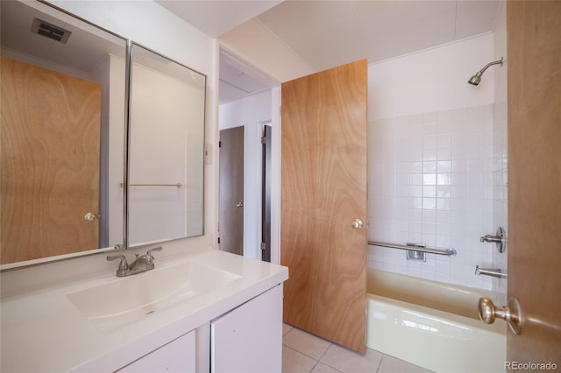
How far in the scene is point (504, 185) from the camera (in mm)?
1450

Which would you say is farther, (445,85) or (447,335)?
(445,85)

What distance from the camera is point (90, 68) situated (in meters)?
0.94

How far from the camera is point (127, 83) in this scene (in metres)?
1.03

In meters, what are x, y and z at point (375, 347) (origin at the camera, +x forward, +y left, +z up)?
(1.63, -0.70, -1.19)

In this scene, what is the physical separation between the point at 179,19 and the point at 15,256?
51.5 inches

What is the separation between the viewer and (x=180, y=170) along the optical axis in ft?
4.14

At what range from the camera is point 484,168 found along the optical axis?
1.82 metres

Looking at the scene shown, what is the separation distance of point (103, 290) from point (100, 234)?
0.24 meters

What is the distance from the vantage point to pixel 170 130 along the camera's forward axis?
1212 mm

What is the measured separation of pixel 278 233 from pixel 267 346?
1144 mm

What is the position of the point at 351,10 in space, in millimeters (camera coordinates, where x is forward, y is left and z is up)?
(1575, -503, 1253)

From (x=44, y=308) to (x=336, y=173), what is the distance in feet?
5.29

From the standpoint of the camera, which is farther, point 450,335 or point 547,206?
point 450,335

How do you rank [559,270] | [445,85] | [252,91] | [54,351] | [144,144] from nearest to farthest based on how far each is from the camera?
1. [559,270]
2. [54,351]
3. [144,144]
4. [445,85]
5. [252,91]

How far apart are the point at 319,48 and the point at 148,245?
2.10 m

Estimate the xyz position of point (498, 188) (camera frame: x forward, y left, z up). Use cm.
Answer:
(162, -160, -2)

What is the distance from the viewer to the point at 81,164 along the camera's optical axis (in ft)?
2.98

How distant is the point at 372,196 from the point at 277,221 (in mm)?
1044

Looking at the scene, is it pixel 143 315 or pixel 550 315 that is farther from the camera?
pixel 143 315

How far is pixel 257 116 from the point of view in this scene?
2.86m

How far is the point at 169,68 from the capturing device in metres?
1.20

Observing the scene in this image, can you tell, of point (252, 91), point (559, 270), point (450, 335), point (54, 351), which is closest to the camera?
point (559, 270)
